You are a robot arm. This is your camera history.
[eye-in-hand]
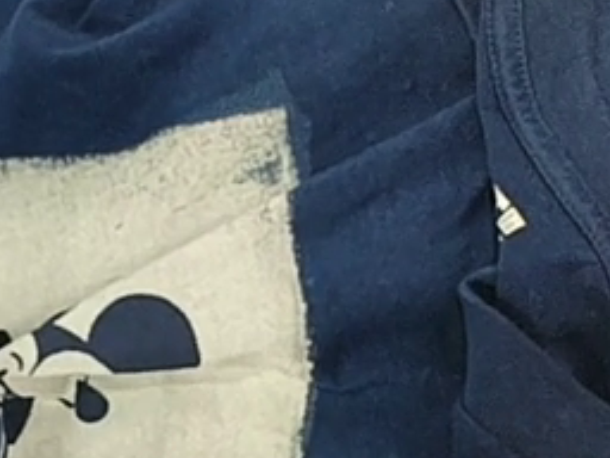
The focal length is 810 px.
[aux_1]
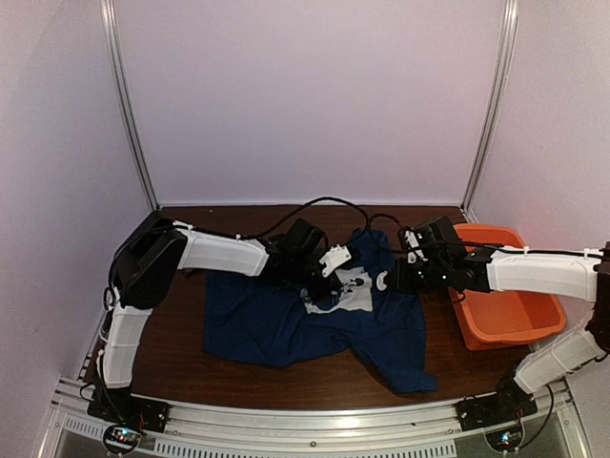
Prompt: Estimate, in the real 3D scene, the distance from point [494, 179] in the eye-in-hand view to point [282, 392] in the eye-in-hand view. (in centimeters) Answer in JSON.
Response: {"estimate_cm": 7.2}

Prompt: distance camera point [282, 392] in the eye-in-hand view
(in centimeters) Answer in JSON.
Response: {"estimate_cm": 19.6}

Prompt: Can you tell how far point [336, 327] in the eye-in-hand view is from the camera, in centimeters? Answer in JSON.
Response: {"estimate_cm": 19.5}

